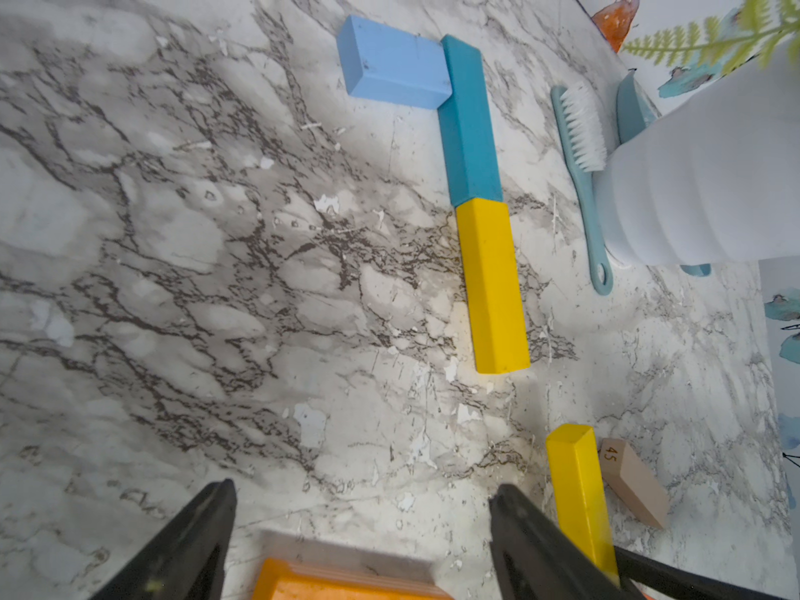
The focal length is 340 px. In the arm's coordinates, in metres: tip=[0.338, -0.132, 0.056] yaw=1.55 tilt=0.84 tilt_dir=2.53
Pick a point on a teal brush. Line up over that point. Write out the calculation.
Teal brush: pixel (582, 156)
Spot straight below the gripper: (298, 463)
Offset right in the picture ≈ 0.222 m
Offset up in the picture ≈ 0.190 m
Picture right, in the arm's axes = (cos(yaw), sin(yaw)) = (cos(1.55), sin(1.55)) = (0.021, 1.000)
Picture up, in the arm's axes = (-sin(yaw), cos(yaw)) = (-1.000, 0.021)
Move = offset right * picture right + offset up * picture up = 0.222 * (0.021, 1.000) + 0.190 * (-1.000, 0.021) = (-0.185, 0.226) m
Goal = tip + move = (0.338, -0.132) + (-0.185, 0.226) = (0.153, 0.094) m
Length of the move = sqrt((-0.185)^2 + 0.226^2) = 0.292 m
Lined up to begin with (within 0.02 m)? 0.292 >= 0.02, so no
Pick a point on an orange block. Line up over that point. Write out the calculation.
Orange block: pixel (340, 582)
Spot straight below the gripper: (298, 463)
Offset right in the picture ≈ 0.013 m
Offset up in the picture ≈ -0.037 m
Picture right, in the arm's axes = (cos(yaw), sin(yaw)) = (cos(1.55), sin(1.55)) = (0.021, 1.000)
Picture up, in the arm's axes = (-sin(yaw), cos(yaw)) = (-1.000, 0.021)
Move = offset right * picture right + offset up * picture up = 0.013 * (0.021, 1.000) + (-0.037) * (-1.000, 0.021) = (0.037, 0.012) m
Goal = tip + move = (0.338, -0.132) + (0.037, 0.012) = (0.375, -0.120) m
Length of the move = sqrt(0.037^2 + 0.012^2) = 0.039 m
Lined up to begin with (within 0.02 m)? 0.039 >= 0.02, so no
